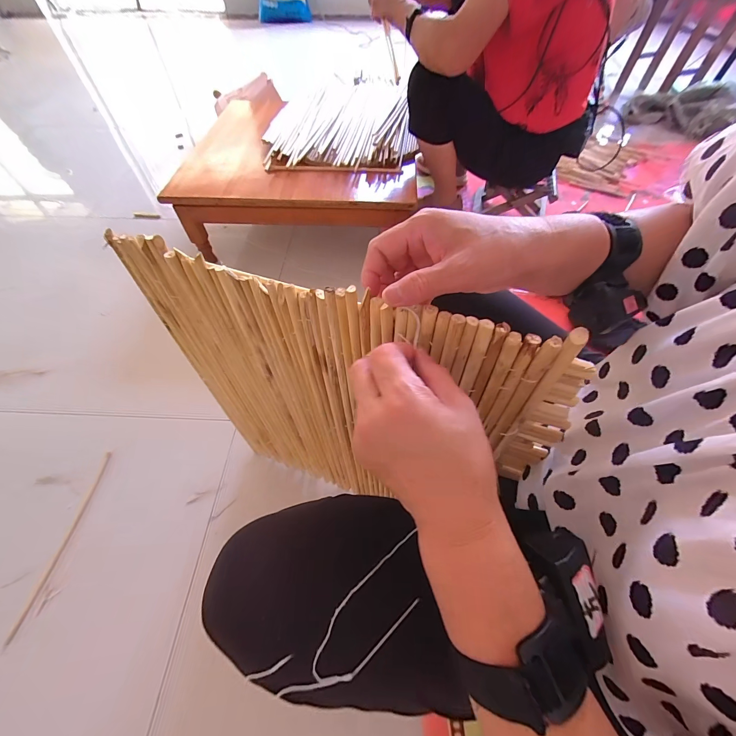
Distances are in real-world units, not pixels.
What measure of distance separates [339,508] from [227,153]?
168.4 centimetres

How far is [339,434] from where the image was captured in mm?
448

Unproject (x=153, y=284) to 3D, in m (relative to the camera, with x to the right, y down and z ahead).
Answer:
(-0.240, -0.093, 0.353)

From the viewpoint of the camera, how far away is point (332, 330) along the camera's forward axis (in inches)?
11.22

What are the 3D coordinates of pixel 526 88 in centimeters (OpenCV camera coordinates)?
(40.4, -71.4, 80.7)

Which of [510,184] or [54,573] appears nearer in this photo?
[54,573]

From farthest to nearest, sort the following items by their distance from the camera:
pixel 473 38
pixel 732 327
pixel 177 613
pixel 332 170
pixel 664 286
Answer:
pixel 332 170
pixel 473 38
pixel 177 613
pixel 664 286
pixel 732 327

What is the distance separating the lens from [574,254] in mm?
232

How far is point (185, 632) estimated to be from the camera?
1.785 feet

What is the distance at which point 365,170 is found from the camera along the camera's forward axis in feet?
3.072

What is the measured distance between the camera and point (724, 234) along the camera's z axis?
23.0 centimetres

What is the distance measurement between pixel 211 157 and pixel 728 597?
6.017ft

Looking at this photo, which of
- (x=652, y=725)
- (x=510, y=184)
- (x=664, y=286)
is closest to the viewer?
(x=652, y=725)

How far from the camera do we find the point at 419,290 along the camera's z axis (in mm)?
212

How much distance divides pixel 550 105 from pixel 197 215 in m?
1.012

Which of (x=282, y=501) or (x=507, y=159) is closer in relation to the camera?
(x=282, y=501)

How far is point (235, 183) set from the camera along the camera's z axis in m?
0.864

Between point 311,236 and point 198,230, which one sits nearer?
point 198,230

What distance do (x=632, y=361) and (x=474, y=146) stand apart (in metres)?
0.925

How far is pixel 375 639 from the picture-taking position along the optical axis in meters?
0.221

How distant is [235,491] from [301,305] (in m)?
0.564

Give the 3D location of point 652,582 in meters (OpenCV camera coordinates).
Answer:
(0.156, 0.117, 0.173)

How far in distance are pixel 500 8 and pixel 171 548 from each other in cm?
130.5
